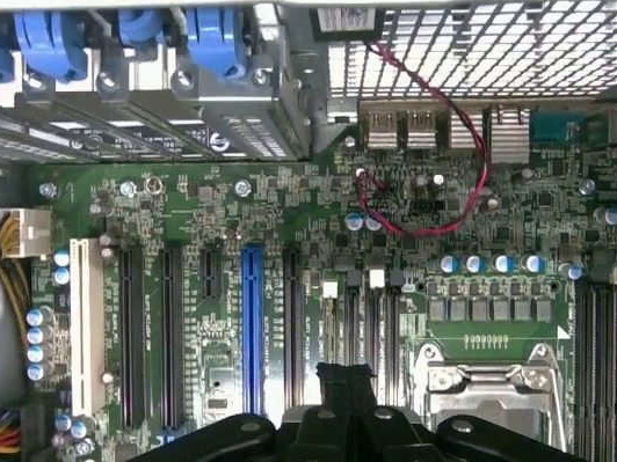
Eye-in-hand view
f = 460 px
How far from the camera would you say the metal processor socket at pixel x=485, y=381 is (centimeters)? Maybe 21.9 centimeters.
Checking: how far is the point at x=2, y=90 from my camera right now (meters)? 0.128 meters or so.
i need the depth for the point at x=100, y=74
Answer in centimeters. Roughly 12.1 centimeters from the viewpoint.
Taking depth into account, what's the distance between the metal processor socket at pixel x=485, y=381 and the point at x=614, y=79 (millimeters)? About 144 millimeters, straight-line.
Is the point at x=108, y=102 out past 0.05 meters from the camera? Yes
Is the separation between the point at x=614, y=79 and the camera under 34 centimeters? Yes
